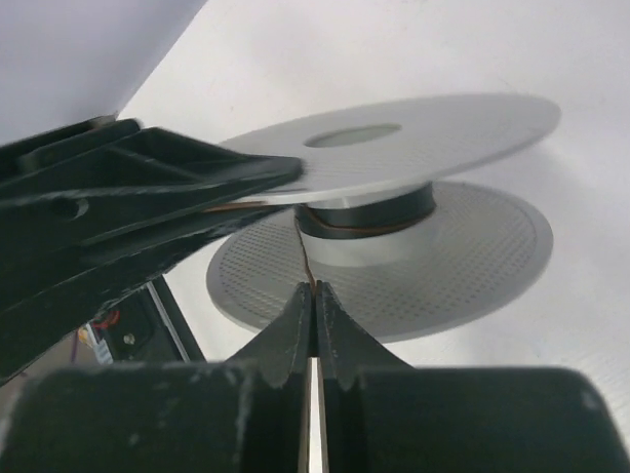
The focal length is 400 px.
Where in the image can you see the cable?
(304, 251)

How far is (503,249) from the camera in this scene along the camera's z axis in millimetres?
196

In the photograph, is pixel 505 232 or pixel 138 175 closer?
pixel 138 175

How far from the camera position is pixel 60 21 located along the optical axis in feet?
1.849

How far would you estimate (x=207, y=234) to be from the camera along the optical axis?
15.8cm

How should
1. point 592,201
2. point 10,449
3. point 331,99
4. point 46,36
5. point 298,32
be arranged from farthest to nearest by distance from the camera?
point 46,36, point 298,32, point 331,99, point 592,201, point 10,449

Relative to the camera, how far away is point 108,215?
0.136 metres

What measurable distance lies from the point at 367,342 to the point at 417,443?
5.9 cm

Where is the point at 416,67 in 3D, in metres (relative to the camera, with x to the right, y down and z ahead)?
(0.105, -0.175, 0.414)

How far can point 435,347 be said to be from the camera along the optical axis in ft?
1.198

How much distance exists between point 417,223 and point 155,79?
547 millimetres

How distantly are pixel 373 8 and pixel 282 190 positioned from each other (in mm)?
389

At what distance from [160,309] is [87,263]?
1.397ft

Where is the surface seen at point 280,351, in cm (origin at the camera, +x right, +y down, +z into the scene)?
(-0.7, 2.4, 8.2)

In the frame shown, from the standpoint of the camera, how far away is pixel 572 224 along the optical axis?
1.084 feet

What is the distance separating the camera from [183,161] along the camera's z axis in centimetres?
16.1

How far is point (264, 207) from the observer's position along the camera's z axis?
15.2cm

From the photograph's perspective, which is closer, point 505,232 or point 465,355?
point 505,232
